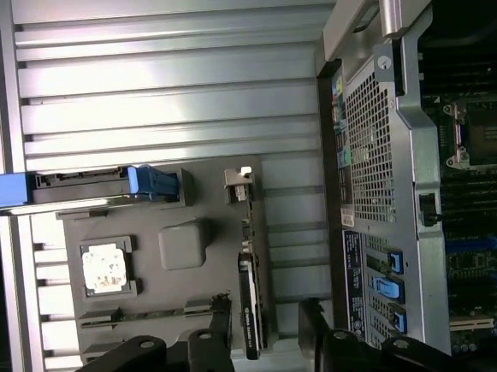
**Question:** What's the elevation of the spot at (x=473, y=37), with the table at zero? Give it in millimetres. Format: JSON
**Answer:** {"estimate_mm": 25}

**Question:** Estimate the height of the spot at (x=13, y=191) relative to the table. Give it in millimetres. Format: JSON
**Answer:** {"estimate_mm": 162}

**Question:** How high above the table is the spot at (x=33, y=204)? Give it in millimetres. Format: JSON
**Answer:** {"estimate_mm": 158}

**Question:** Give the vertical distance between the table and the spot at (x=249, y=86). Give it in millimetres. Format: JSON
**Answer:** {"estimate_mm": 0}

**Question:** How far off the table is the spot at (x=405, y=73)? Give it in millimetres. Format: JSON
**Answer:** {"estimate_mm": 151}

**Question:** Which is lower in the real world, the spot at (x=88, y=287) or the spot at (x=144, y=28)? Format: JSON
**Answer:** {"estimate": "spot at (x=144, y=28)"}

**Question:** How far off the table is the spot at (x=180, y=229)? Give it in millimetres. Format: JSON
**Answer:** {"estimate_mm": 145}

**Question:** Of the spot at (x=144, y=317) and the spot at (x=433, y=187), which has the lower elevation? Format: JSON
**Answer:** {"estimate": "spot at (x=144, y=317)"}

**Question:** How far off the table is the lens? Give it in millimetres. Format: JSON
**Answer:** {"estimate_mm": 368}

